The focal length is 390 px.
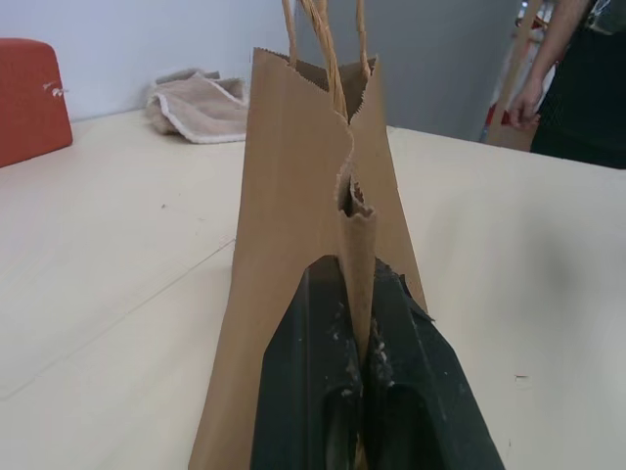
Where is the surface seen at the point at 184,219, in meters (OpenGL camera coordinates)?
(-0.114, 0.014, -0.342)

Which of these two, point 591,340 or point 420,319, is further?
point 591,340

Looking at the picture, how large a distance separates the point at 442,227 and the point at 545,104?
837mm

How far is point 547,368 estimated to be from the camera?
0.764ft

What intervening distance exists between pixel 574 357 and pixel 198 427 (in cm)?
22.9

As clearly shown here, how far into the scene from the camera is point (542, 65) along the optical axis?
3.106 feet

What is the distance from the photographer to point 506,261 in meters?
0.33

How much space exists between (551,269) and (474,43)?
30.95 inches

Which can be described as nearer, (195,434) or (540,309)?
(195,434)

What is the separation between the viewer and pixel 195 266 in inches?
11.22

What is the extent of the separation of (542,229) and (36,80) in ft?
1.80

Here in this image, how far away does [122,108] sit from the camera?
608 mm

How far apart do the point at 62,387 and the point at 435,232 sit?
0.992ft

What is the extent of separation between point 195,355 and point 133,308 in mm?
59

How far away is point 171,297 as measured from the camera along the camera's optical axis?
10.04 inches

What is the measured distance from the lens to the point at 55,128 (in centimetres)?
44.5

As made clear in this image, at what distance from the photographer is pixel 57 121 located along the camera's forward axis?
0.45m

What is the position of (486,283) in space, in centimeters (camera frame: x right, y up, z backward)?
(13.6, -3.7, -30.0)

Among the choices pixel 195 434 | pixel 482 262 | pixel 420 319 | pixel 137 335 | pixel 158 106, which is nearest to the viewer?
pixel 420 319

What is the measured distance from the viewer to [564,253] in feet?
1.12

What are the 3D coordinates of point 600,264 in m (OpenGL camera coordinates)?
(0.249, -0.025, -0.330)

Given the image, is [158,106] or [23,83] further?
[158,106]

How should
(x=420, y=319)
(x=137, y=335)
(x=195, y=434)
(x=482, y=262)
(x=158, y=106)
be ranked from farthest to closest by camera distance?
1. (x=158, y=106)
2. (x=482, y=262)
3. (x=137, y=335)
4. (x=195, y=434)
5. (x=420, y=319)
